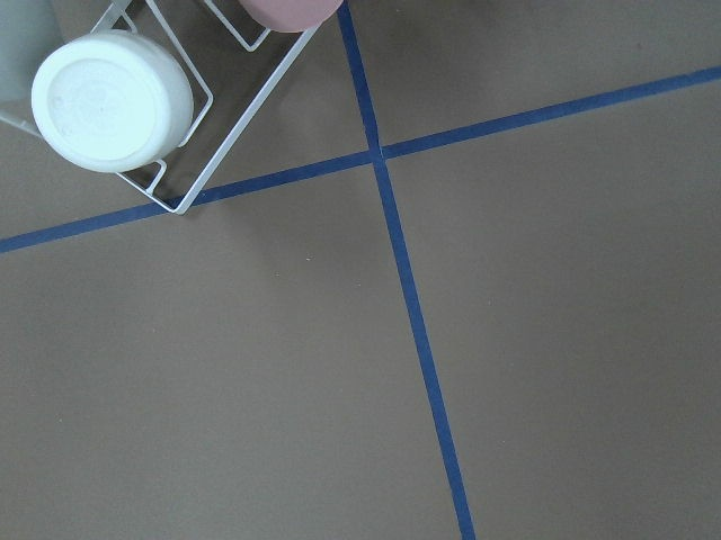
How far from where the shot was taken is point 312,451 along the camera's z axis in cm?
38.8

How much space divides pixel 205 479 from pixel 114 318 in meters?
0.138

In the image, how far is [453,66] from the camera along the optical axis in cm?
38.7

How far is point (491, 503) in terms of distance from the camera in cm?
38.4

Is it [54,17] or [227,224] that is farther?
[227,224]

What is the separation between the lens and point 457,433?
385 mm

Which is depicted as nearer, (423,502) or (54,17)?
(54,17)

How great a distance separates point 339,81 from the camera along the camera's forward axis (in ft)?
1.277

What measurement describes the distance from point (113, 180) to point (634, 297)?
0.396 m

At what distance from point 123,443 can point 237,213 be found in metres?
0.193

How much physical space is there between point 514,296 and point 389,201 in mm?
115

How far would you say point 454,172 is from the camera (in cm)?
38.7

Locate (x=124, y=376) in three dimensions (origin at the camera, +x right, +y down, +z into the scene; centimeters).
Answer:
(-17.7, 7.7, 39.2)

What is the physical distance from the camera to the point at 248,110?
38.3cm

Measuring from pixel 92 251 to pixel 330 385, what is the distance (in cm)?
20.5

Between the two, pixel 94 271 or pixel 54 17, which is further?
pixel 94 271

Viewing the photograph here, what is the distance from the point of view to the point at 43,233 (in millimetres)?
394

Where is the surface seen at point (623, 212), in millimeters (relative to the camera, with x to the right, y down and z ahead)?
(192, -45, 383)

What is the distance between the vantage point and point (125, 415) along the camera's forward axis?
392 mm

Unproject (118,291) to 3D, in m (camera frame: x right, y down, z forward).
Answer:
(-0.181, 0.014, 0.393)

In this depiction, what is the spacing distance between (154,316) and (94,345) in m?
0.051
